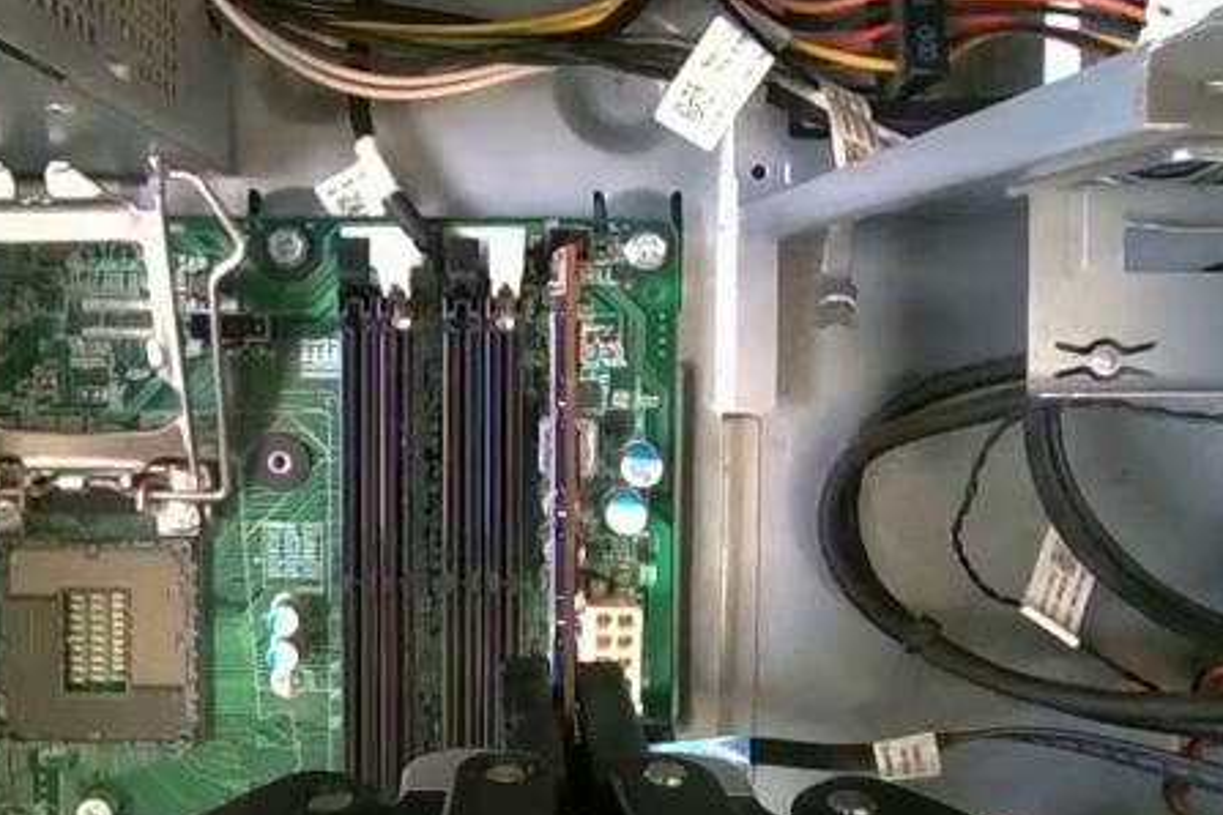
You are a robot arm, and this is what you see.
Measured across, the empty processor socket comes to 4cm.
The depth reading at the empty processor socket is 22cm.
